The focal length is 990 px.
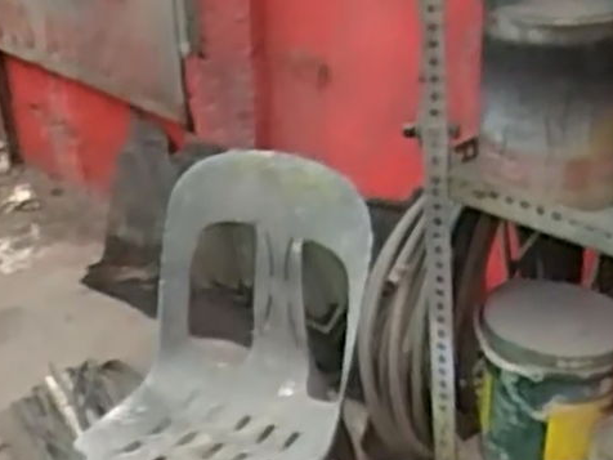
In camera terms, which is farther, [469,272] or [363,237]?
[363,237]

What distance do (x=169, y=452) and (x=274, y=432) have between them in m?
0.166

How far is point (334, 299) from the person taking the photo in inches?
81.76

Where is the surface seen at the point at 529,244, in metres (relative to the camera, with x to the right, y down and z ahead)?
(0.288, 0.018, 1.299)

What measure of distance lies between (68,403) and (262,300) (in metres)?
0.541

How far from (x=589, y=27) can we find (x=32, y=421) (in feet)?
4.720

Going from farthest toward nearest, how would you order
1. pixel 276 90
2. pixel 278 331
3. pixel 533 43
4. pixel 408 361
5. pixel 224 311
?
pixel 224 311
pixel 276 90
pixel 278 331
pixel 408 361
pixel 533 43

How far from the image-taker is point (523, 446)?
120.1cm

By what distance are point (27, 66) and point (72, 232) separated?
47.4cm

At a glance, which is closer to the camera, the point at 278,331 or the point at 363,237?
the point at 363,237

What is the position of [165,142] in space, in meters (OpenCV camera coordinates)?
(-0.338, -0.210, 2.365)

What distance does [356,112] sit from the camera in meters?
1.917

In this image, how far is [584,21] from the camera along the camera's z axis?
0.913 meters

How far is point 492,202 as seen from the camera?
1033 millimetres

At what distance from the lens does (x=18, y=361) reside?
2307mm

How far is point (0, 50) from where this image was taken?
9.031ft

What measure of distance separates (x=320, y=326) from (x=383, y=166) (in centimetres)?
39.6

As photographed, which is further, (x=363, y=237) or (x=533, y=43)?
(x=363, y=237)

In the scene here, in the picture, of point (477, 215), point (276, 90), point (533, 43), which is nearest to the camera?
point (533, 43)

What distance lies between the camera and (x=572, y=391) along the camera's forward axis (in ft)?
3.702

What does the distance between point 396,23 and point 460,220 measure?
0.724 metres

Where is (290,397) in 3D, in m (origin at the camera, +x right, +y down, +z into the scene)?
(-0.026, 0.264, 1.568)

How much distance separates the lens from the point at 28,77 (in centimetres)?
274.4
